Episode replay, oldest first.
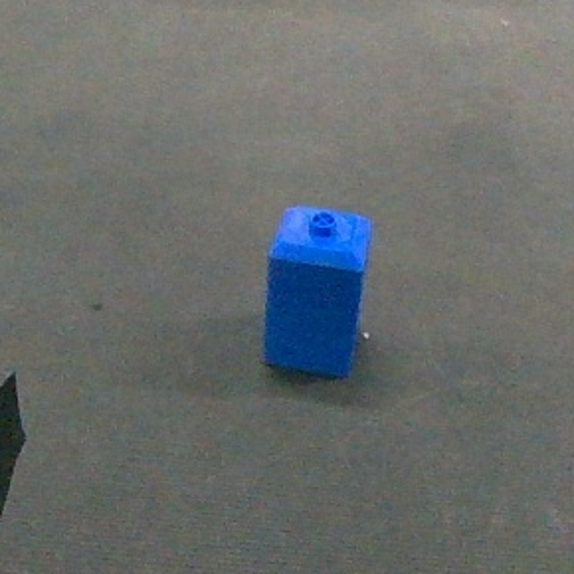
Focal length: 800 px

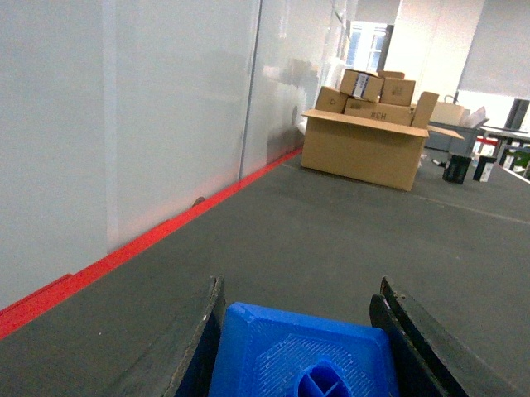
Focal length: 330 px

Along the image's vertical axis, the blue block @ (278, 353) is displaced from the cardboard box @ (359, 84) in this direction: down.
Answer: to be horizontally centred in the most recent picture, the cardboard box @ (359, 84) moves left.
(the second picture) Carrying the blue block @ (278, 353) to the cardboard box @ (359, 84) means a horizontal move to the right in the frame.
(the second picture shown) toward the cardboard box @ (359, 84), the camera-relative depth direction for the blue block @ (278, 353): farther
